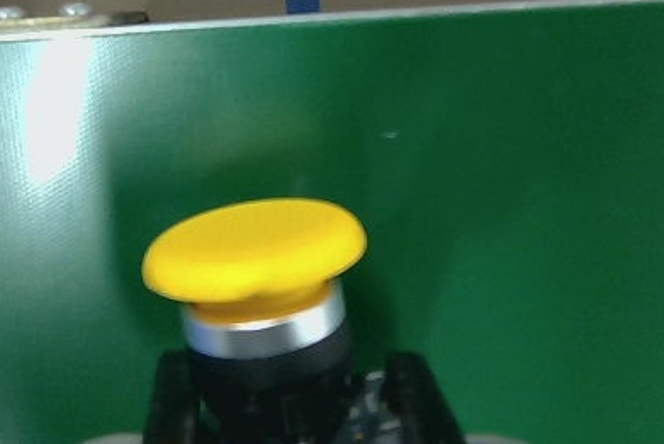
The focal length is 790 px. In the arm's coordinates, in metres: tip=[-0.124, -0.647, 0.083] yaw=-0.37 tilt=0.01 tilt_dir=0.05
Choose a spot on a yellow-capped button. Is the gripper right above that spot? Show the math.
Yellow-capped button: pixel (255, 252)
Spot straight below the gripper: (303, 398)
Gap right in the image ≈ -0.010 m
Gap up in the image ≈ 0.034 m
Image right, in the arm's axes = (cos(yaw), sin(yaw)) = (cos(-0.37), sin(-0.37)) = (0.932, -0.362)
Image up, in the arm's axes = (-sin(yaw), cos(yaw)) = (0.362, 0.932)
Move = gap right × image right + gap up × image up = -0.010 × (0.932, -0.362) + 0.034 × (0.362, 0.932) = (0.003, 0.035) m
Target = tip + move = (-0.124, -0.647) + (0.003, 0.035) = (-0.121, -0.612) m
Length of the move = √(0.003² + 0.035²) = 0.035 m
Lined up (within 0.02 m)? 0.035 ≥ 0.02, so no
